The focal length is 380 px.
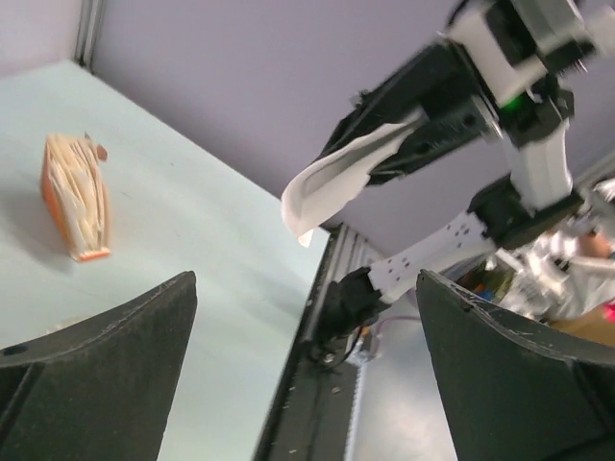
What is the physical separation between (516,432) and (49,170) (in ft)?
1.935

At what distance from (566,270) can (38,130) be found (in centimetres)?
167.0

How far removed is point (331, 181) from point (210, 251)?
48.5 centimetres

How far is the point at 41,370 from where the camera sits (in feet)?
0.208

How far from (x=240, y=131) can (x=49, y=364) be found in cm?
87.7

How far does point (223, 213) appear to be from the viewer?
0.771 metres

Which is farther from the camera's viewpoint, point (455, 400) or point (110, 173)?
point (110, 173)

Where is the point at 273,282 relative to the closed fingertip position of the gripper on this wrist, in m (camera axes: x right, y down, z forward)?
(-0.070, 0.078, 0.577)

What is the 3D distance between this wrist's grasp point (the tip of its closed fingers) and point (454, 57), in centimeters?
17.5

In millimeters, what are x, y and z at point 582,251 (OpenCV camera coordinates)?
(1068, 70, 1459)

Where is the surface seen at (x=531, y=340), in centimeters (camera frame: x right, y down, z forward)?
(4.7, 2.3, 7.9)

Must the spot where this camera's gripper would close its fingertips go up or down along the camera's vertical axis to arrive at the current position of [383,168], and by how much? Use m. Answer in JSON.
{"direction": "up", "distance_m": 0.067}

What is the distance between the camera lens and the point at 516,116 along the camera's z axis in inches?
13.05

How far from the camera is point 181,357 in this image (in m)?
0.131

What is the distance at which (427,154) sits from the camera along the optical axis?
10.47 inches

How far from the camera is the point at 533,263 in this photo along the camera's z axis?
1343 mm

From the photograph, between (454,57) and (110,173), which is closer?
(454,57)

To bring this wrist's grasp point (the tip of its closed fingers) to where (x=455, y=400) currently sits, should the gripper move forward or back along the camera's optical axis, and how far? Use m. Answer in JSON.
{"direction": "back", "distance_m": 0.039}

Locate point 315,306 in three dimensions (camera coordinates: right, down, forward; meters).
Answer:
(0.009, 0.143, 0.734)

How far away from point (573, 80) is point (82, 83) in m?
0.975

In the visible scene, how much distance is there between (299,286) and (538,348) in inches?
27.29

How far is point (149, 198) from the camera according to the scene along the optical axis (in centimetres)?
69.5

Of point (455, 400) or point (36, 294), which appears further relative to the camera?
point (36, 294)

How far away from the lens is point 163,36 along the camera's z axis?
31.74 inches

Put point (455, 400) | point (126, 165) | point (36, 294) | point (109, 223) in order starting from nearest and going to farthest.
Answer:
point (455, 400) → point (36, 294) → point (109, 223) → point (126, 165)

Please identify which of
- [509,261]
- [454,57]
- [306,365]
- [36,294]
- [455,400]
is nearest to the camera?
[455,400]

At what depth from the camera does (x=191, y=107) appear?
0.885m
